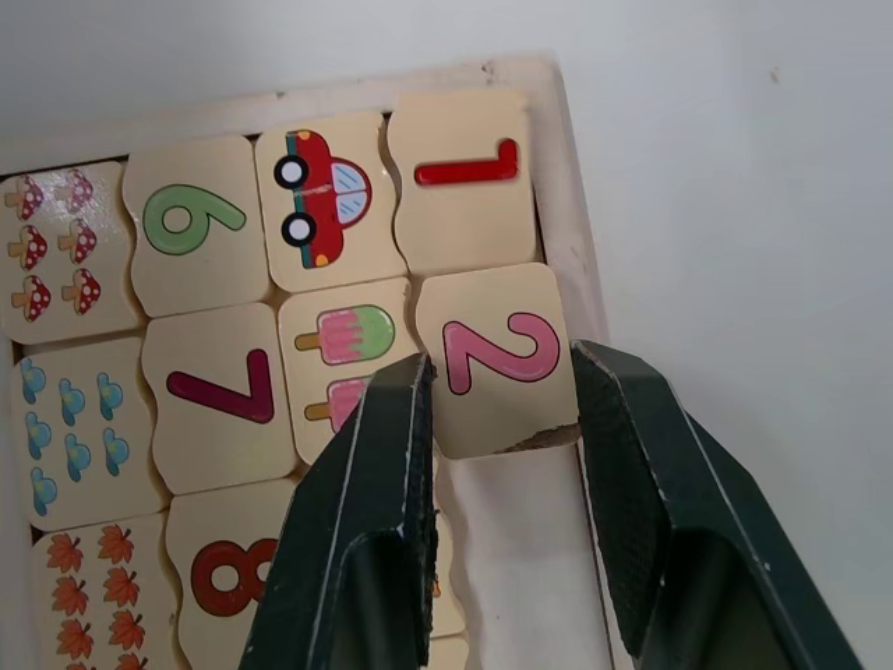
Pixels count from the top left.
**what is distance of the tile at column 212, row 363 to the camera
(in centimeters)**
about 10.9 cm

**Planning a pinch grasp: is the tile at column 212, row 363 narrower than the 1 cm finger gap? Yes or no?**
no

